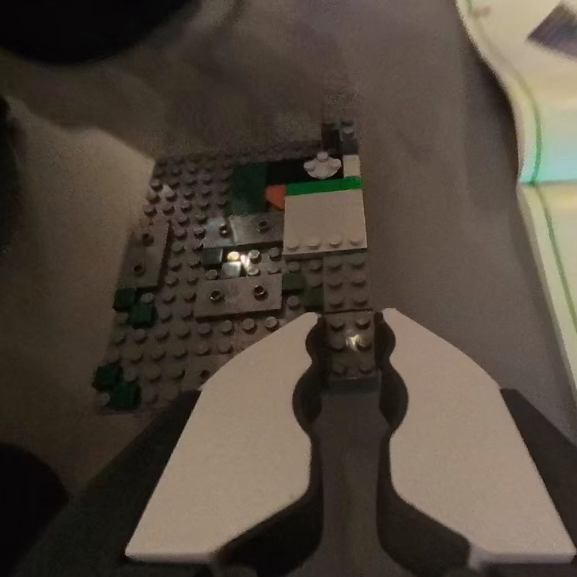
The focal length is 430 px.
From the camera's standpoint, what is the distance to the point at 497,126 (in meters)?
0.230

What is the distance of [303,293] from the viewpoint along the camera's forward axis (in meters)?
0.159

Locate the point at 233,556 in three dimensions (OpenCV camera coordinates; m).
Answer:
(-0.008, 0.040, 0.061)

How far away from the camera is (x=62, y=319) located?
200 millimetres

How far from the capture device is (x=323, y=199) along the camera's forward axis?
7.20 inches

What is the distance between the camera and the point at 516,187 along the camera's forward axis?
0.207 metres

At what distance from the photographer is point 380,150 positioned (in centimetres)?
23.0

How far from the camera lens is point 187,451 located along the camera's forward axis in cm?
8.0

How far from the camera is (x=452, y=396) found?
3.39 inches

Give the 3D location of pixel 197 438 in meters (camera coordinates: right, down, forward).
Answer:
(-0.017, 0.029, 0.083)

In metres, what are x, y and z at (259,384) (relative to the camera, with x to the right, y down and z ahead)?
(-0.006, 0.022, 0.097)

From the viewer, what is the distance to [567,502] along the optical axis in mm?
60
